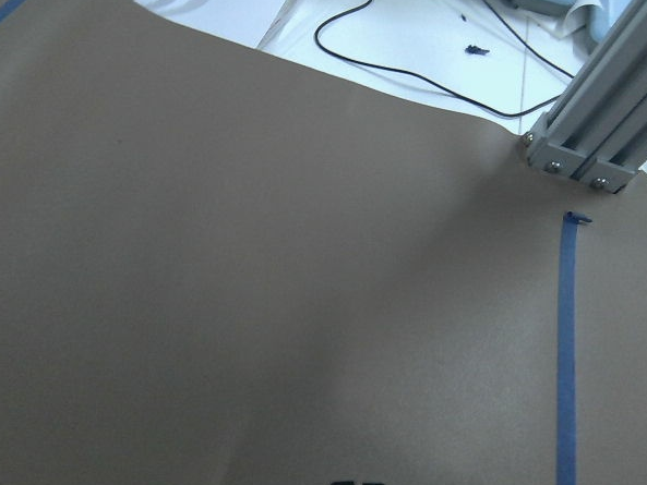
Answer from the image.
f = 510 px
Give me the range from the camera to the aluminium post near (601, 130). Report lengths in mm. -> Depth: 307 millimeters.
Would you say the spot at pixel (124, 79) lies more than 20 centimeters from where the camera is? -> Yes
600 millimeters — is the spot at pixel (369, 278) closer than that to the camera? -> Yes
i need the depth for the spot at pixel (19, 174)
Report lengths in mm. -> The spot at pixel (19, 174) sits about 272 millimeters away.
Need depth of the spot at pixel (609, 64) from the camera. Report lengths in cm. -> I'd say 27.6 centimeters.
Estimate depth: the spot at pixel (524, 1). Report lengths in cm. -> The camera is 63.9 centimeters from the spot at pixel (524, 1).
